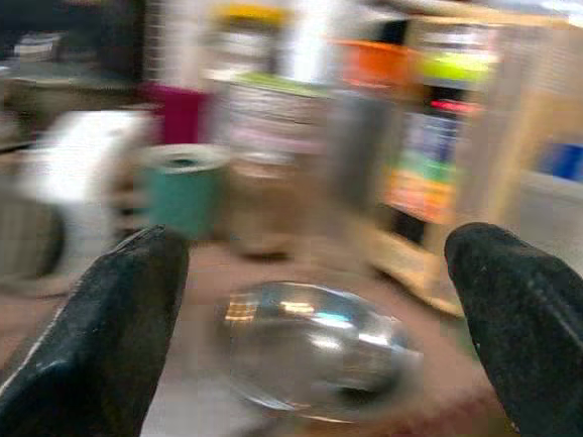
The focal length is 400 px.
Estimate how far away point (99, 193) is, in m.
0.24
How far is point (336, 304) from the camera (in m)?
0.35
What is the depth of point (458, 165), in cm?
36.7
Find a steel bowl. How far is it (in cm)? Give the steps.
Pixel: (313, 350)
Opposite edges: (219, 330), (418, 374)
Apparent size = √((418 - 219)² + (374 - 330)²) = 204 px
Physical size ≈ 14.7 cm
Depth = focal length · physical size / apparent size = 400 · 14.7 / 204 = 28.8 cm
